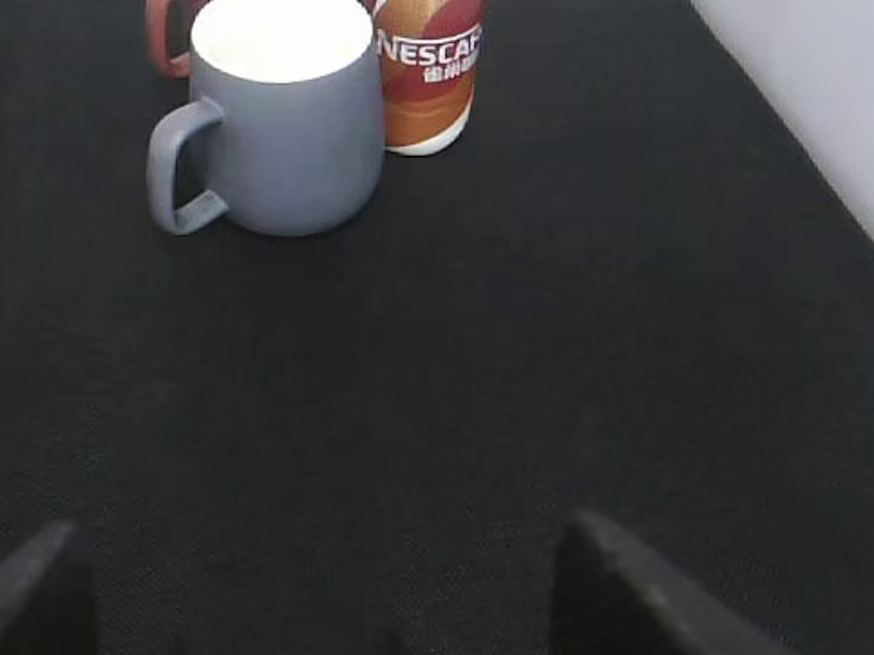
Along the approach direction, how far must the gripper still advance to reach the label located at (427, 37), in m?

about 0.310 meters

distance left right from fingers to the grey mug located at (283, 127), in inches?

0.5 inches to the left

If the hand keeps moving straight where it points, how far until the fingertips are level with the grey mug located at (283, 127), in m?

about 0.259 meters

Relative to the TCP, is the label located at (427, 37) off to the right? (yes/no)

yes

